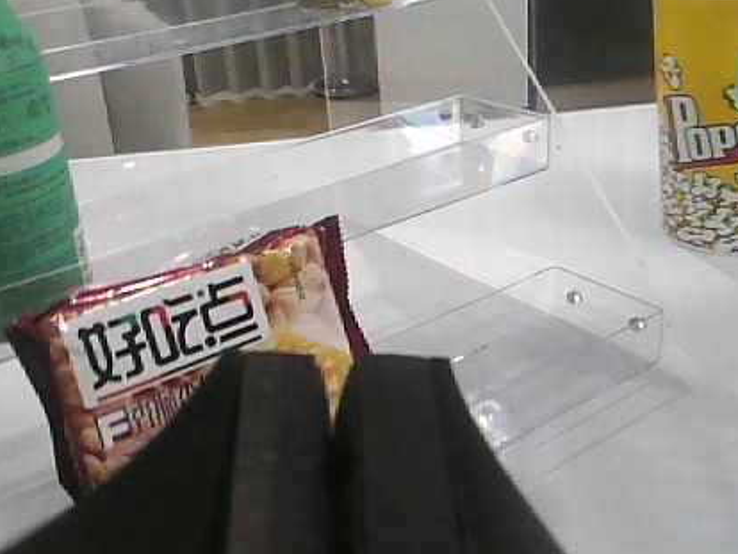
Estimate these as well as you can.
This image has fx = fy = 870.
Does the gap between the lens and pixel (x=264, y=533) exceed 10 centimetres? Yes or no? No.
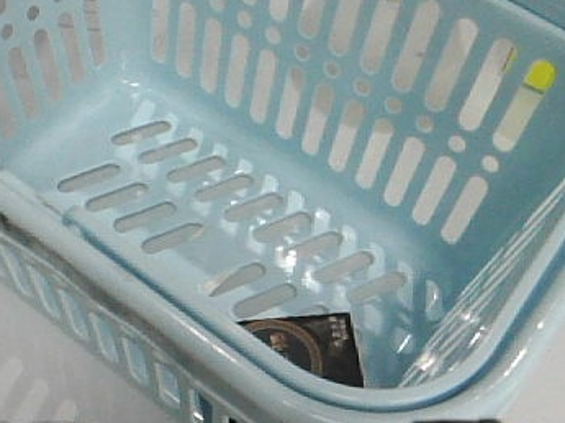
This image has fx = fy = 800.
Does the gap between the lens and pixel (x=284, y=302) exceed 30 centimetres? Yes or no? Yes.
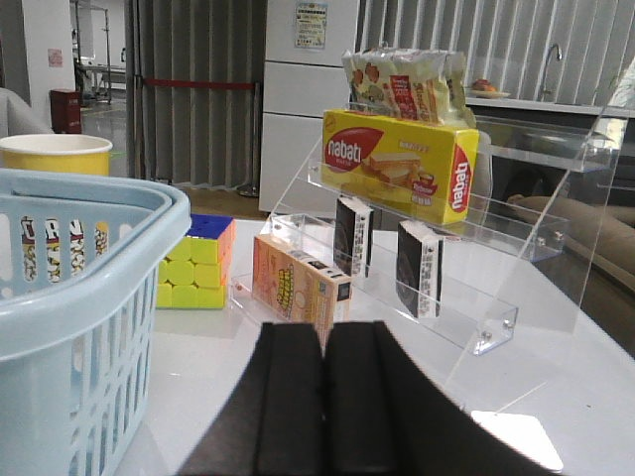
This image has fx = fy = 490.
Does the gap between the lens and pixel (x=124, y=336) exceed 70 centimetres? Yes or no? No.
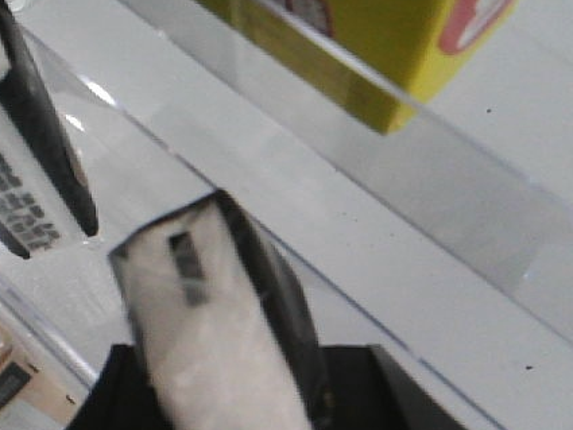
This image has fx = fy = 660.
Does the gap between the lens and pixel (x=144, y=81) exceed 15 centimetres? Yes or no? Yes.
